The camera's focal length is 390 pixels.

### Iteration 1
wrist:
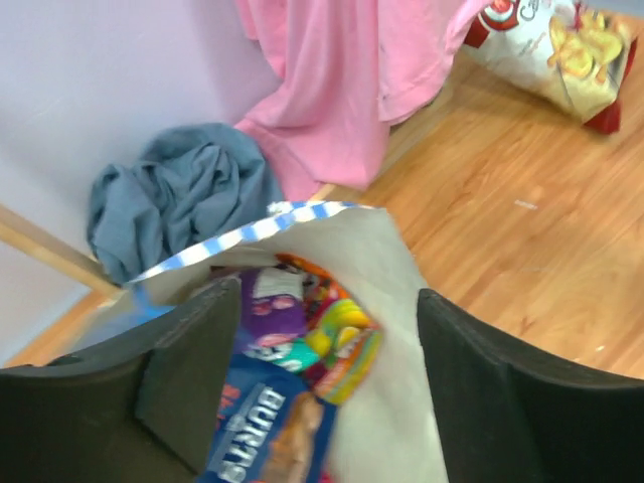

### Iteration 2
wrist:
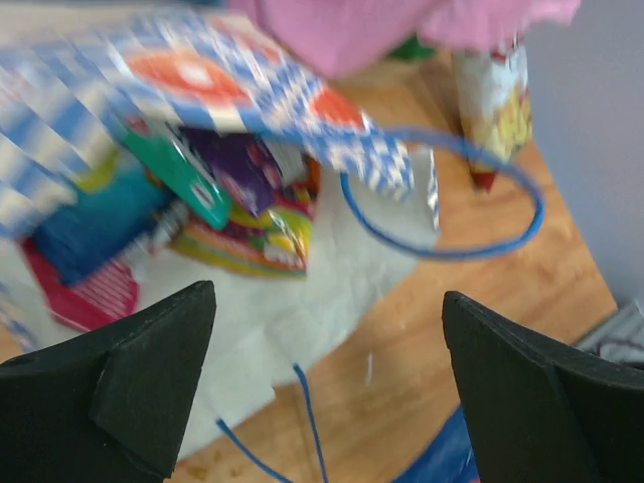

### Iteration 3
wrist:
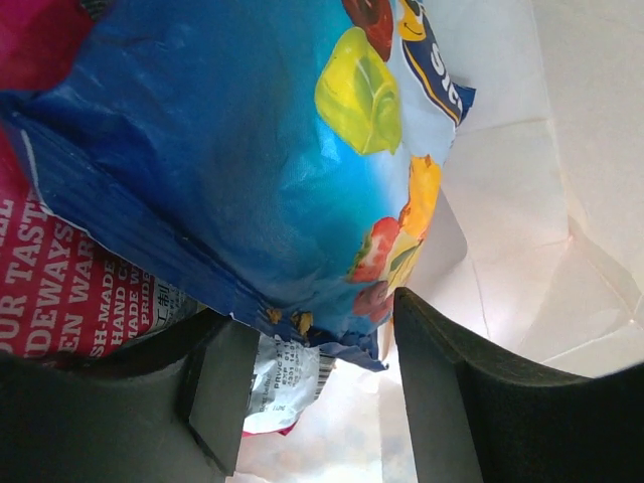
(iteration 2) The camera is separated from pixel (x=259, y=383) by 32.2 centimeters.
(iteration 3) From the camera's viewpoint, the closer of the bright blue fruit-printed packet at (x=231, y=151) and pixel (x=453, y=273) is the bright blue fruit-printed packet at (x=231, y=151).
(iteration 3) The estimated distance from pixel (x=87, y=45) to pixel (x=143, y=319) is 5.6 centimeters.
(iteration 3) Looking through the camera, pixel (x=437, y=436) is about 9.0 centimeters away.
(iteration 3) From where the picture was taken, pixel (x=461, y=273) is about 23.8 centimeters away.
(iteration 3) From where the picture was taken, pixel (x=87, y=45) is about 6.7 centimeters away.
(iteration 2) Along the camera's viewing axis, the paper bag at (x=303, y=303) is 36.0 centimeters out.
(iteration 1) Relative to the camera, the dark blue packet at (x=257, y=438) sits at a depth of 33.1 centimeters.
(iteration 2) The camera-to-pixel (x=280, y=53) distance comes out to 24.3 centimeters.
